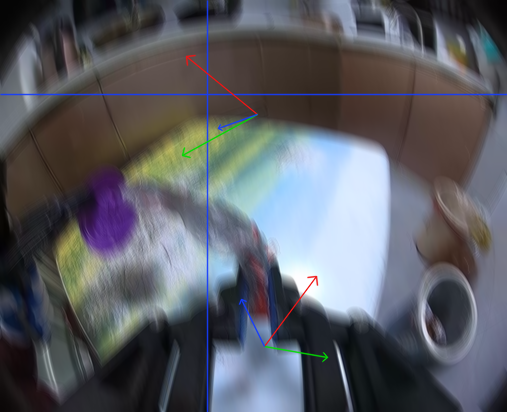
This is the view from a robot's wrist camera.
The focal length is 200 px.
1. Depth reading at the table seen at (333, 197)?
285 mm
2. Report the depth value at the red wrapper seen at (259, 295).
106 mm
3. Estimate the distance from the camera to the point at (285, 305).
78 mm
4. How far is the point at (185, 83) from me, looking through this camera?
485 mm
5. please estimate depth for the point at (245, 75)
591 mm
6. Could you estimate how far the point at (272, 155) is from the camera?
383 mm
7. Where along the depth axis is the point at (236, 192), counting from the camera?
316 mm
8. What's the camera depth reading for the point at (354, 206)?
266 mm
